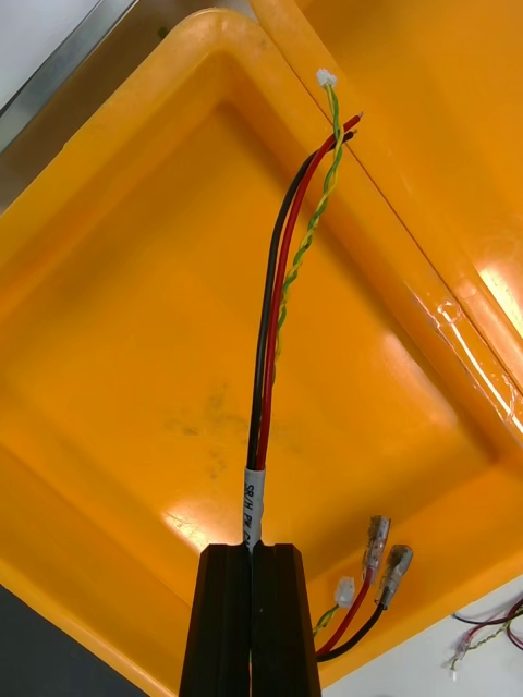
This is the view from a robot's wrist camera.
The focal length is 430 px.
Prompt: Looking at this photo, what's the depth of the spot at x=404, y=590?
Response: ~28.6 cm.

Prompt: Between the spot at x=50, y=527 and the spot at x=47, y=41, what's closest to the camera?
Response: The spot at x=47, y=41.

Prompt: The spot at x=257, y=44 and the spot at x=27, y=493: which of them is farther from the lens?
Response: The spot at x=27, y=493.

Prompt: What depth would a depth sensor at the camera report for the spot at x=338, y=454?
Response: ~30.5 cm.

Prompt: In this picture, how far from the camera is the spot at x=223, y=53?
Response: ~17.3 cm.

Prompt: I want to know how far the spot at x=47, y=41 is from the spot at x=50, y=527.
Response: ~29.5 cm.

